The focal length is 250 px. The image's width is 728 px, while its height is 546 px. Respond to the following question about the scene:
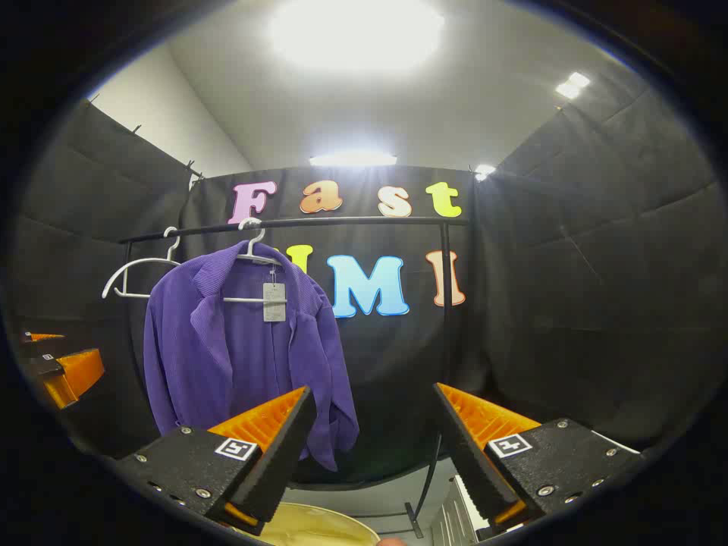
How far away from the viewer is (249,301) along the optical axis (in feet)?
1.482

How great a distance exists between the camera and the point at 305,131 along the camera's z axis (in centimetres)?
223.0

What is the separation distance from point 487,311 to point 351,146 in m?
2.559

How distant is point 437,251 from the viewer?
1.115 metres

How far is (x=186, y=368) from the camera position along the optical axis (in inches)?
12.58

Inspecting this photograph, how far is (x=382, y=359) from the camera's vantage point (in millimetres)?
918

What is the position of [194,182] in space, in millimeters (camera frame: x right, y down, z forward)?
(-1126, -685, 1213)

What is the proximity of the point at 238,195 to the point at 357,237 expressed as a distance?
77.7 centimetres

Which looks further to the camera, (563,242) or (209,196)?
(209,196)

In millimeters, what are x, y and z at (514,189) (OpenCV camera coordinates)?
(691, -443, 909)

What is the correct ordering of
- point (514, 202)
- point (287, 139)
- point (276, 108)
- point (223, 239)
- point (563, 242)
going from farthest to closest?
point (287, 139) > point (276, 108) > point (223, 239) > point (514, 202) > point (563, 242)

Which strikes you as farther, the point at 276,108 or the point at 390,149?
the point at 390,149

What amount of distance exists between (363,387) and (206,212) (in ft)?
4.328

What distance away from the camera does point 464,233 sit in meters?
1.153

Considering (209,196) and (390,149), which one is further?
(390,149)

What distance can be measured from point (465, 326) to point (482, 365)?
9.39 inches

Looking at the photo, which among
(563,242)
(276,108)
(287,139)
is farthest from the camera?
(287,139)

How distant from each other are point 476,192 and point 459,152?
177.7 cm

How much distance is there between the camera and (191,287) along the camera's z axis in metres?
0.357

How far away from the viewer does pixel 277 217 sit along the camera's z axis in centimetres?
119.8

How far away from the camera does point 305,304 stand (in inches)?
20.08

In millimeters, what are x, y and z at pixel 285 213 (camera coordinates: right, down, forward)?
(-416, -358, 1208)

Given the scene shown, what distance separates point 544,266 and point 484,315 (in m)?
0.389
